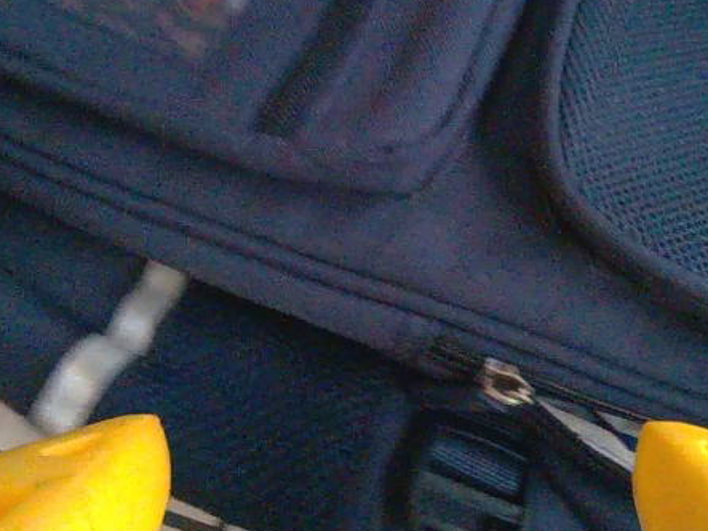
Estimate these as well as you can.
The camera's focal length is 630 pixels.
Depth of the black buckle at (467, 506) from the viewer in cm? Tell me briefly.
Estimated at 15.8 centimeters.
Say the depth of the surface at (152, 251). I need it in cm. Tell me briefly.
Close to 14.9 centimeters.
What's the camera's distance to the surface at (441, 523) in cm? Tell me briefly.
Somewhere near 15.5 centimeters.
